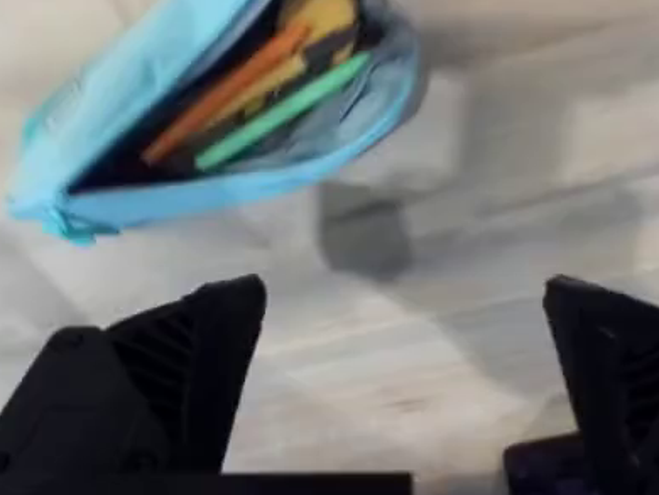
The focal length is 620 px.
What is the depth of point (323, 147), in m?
0.305
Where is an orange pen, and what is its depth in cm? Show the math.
Pixel: (279, 49)
Edges: (144, 160), (307, 25)
Span in pixels = √((307 − 144)² + (160 − 25)²) = 212 px
True span ≈ 11.3 cm
Distance from the camera = focal length × true span / span in pixels = 620 × 11.3 / 212 = 33.0 cm
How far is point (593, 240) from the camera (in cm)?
38.1
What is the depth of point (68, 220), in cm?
29.7
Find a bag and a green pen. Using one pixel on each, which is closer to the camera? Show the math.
Bag: pixel (87, 190), depth ≈ 29.1 cm
Green pen: pixel (338, 76), depth ≈ 32.9 cm
Comparison: 29.1 < 32.9
Answer: bag
